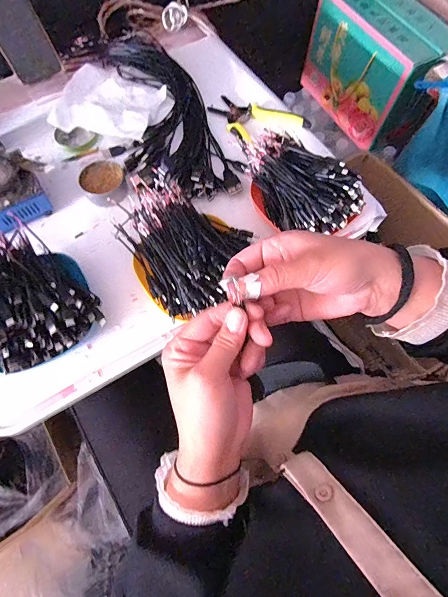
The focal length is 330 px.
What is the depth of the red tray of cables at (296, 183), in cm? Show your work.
Opposite edges: (242, 146), (363, 208)
Physical size: about 18.3 cm
Apparent size = sqrt((363 - 242)^2 + (208 - 146)^2) = 136 px
Distance = focal length * physical size / apparent size = 330 * 18.3 / 136 = 44.4 cm
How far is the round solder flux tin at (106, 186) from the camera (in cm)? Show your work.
Opposite edges: (78, 183), (127, 183)
Physical size: about 7.3 cm
Apparent size = 127 - 78 = 49 px
Distance = focal length * physical size / apparent size = 330 * 7.3 / 49 = 49.2 cm
